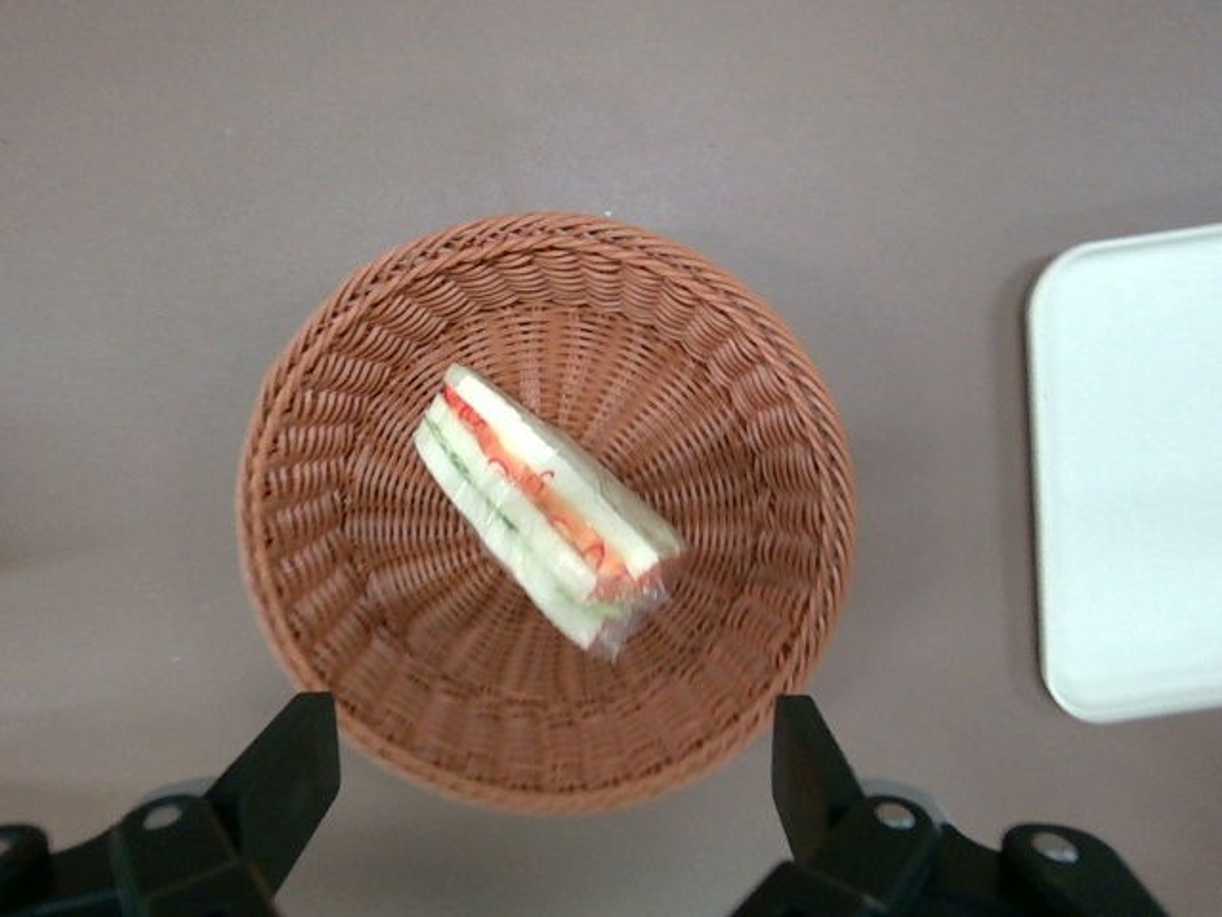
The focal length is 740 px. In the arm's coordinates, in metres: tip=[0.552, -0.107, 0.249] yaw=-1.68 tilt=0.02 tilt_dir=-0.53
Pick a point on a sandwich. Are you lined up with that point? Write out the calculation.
Sandwich: at (545, 505)
Spot straight below the gripper: (579, 559)
Gap right in the picture ≈ -0.015 m
Gap up in the picture ≈ 0.017 m
Picture right, in the arm's axes = (cos(yaw), sin(yaw)) = (cos(-1.68), sin(-1.68)) = (-0.109, -0.994)
Picture up, in the arm's axes = (-sin(yaw), cos(yaw)) = (0.994, -0.109)
Move = gap right · picture right + gap up · picture up = -0.015 · (-0.109, -0.994) + 0.017 · (0.994, -0.109) = (0.019, 0.013) m
New position = tip + move = (0.552, -0.107) + (0.019, 0.013) = (0.571, -0.094) m
Length of the move = √(0.019² + 0.013²) = 0.023 m
Lined up (within 0.02 m)? 0.023 ≥ 0.02, so no
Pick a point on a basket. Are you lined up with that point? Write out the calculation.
Basket: at (365, 575)
Spot straight below the gripper: (579, 559)
Gap right in the picture ≈ -0.120 m
Gap up in the picture ≈ -0.038 m
Picture right, in the arm's axes = (cos(yaw), sin(yaw)) = (cos(-1.68), sin(-1.68)) = (-0.109, -0.994)
Picture up, in the arm's axes = (-sin(yaw), cos(yaw)) = (0.994, -0.109)
Move = gap right · picture right + gap up · picture up = -0.120 · (-0.109, -0.994) + (-0.038) · (0.994, -0.109) = (-0.025, 0.123) m
New position = tip + move = (0.552, -0.107) + (-0.025, 0.123) = (0.527, 0.016) m
Length of the move = √((-0.025)² + 0.123²) = 0.126 m
Lined up (within 0.02 m)? 0.126 ≥ 0.02, so no
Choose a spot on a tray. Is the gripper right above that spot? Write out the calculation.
Tray: at (1137, 497)
Spot straight below the gripper: (579, 559)
Gap right in the picture ≈ 0.305 m
Gap up in the picture ≈ -0.003 m
Picture right, in the arm's axes = (cos(yaw), sin(yaw)) = (cos(-1.68), sin(-1.68)) = (-0.109, -0.994)
Picture up, in the arm's axes = (-sin(yaw), cos(yaw)) = (0.994, -0.109)
Move = gap right · picture right + gap up · picture up = 0.305 · (-0.109, -0.994) + (-0.003) · (0.994, -0.109) = (-0.036, -0.303) m
New position = tip + move = (0.552, -0.107) + (-0.036, -0.303) = (0.516, -0.410) m
Length of the move = √((-0.036)² + (-0.303)²) = 0.305 m
Lined up (within 0.02 m)? 0.305 ≥ 0.02, so no
